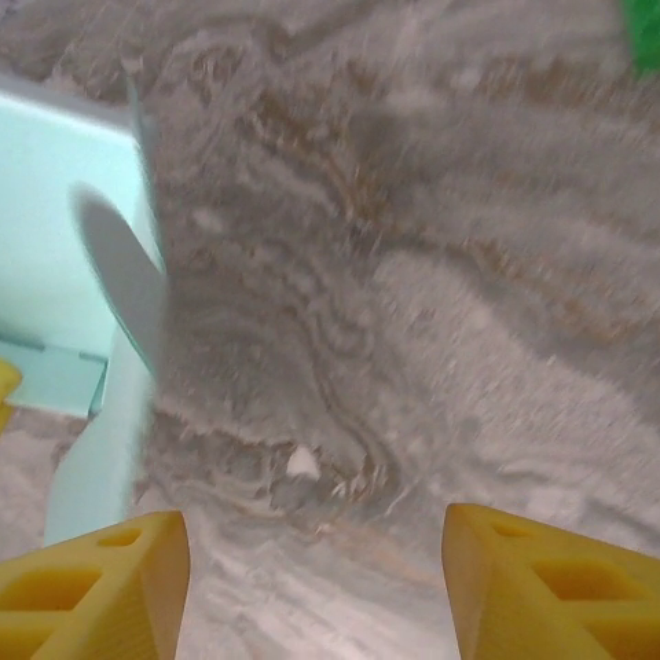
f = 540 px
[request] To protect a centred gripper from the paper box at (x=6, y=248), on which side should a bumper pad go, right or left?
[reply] left
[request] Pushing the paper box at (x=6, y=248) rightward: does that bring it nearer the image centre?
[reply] yes
